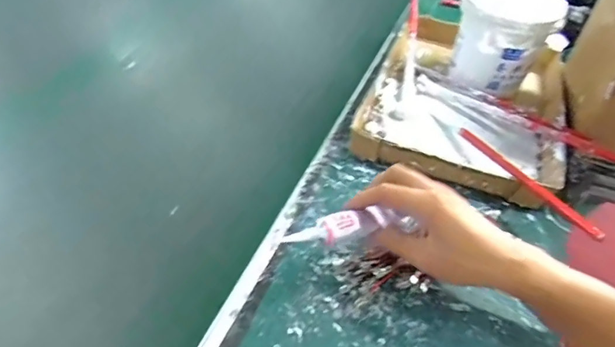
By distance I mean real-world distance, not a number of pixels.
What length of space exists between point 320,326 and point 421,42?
49.5 cm

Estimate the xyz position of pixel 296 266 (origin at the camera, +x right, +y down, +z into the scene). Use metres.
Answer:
(-0.010, 0.091, 0.433)

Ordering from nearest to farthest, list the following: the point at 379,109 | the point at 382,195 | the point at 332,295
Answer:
the point at 382,195 → the point at 332,295 → the point at 379,109

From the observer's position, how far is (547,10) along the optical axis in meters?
0.684

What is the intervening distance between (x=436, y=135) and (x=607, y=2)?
0.834ft

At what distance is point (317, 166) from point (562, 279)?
0.924 feet

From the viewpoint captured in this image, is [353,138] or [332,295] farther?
[353,138]

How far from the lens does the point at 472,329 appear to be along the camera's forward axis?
39.3 centimetres

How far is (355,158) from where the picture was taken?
54.1cm

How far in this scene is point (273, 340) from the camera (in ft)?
1.257

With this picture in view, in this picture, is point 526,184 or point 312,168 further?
point 312,168

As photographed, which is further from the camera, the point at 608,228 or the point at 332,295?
the point at 608,228

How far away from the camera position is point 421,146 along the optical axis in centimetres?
57.2

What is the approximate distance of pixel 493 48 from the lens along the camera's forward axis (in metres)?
0.577

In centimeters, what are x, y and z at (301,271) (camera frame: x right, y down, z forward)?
(-0.6, 9.5, 43.0)

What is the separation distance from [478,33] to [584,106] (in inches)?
6.19

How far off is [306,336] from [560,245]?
0.982ft

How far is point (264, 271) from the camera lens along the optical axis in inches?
16.78

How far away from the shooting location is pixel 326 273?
0.426 m

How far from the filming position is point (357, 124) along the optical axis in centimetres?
53.7

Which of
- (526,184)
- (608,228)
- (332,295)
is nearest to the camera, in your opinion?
(332,295)

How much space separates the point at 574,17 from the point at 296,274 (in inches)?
23.69

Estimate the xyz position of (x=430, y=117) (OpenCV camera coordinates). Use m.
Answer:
(0.162, -0.074, 0.583)
